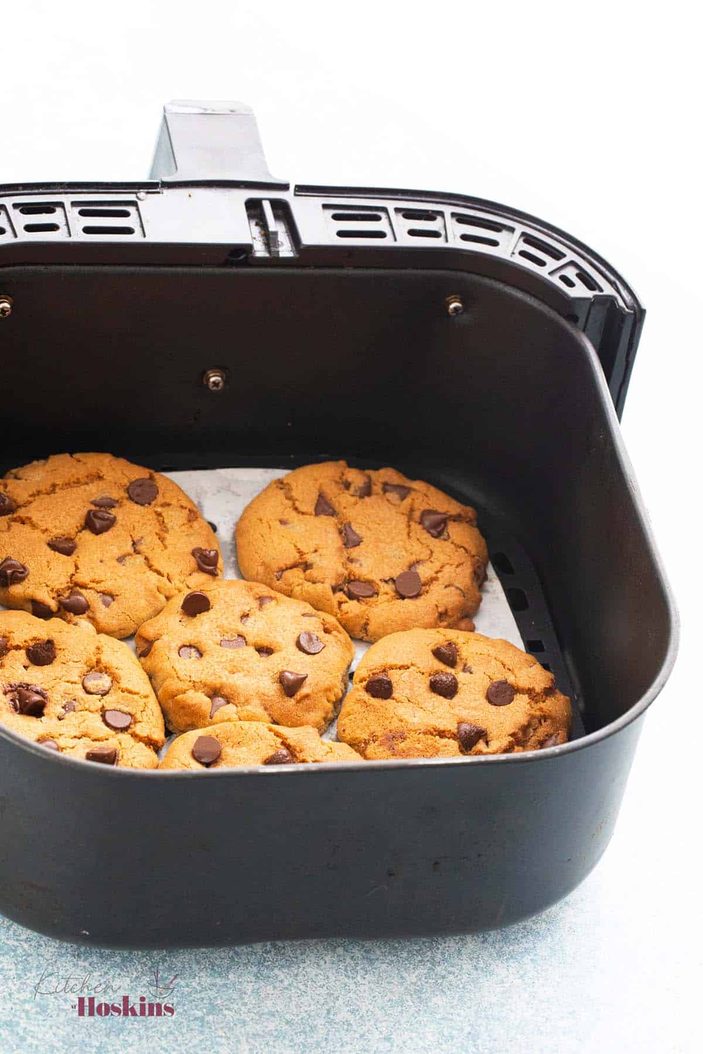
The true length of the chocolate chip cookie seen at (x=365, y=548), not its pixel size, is 0.083 metres.
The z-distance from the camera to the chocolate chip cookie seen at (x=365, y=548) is 0.685 metres.
